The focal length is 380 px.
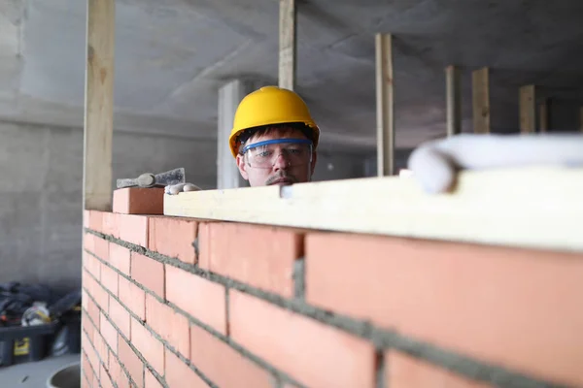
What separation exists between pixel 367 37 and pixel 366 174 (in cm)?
959

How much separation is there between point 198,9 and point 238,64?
1.19 metres

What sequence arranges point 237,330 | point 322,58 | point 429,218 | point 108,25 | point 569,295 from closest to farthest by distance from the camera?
point 569,295, point 429,218, point 237,330, point 108,25, point 322,58

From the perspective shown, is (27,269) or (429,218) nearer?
(429,218)

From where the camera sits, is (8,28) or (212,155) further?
(212,155)

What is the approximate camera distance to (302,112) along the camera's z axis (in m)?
2.01

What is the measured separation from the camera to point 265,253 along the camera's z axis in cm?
66

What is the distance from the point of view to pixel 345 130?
8.20 metres

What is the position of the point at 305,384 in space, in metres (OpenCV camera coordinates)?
(0.02, 0.30, 0.59)

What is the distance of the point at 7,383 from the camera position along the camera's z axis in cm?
462

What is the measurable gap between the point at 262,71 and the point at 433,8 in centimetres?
201

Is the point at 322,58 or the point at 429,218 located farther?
the point at 322,58

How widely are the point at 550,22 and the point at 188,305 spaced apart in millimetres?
3865

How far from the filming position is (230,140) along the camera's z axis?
2.13 m

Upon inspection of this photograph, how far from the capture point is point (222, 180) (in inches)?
190

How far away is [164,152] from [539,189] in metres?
8.46

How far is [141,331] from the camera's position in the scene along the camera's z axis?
123 centimetres

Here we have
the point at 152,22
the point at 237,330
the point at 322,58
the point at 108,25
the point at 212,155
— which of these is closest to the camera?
the point at 237,330

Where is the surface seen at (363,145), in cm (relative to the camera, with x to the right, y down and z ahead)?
(198, -132, 1047)

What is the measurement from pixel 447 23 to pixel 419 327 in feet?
11.7

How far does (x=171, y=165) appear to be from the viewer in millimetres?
8406

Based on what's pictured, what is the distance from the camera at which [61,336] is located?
18.1 feet

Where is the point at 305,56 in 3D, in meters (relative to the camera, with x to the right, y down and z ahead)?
(0.15, -1.46, 4.07)
